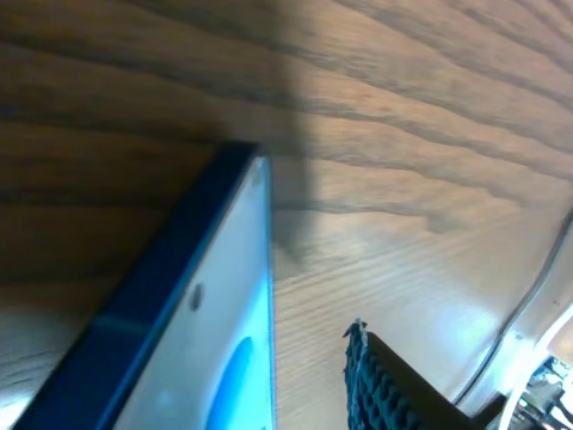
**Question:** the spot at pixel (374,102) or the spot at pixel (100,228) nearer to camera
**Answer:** the spot at pixel (100,228)

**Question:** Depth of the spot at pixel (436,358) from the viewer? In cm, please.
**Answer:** 26.7 cm

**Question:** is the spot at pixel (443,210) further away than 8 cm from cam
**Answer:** yes

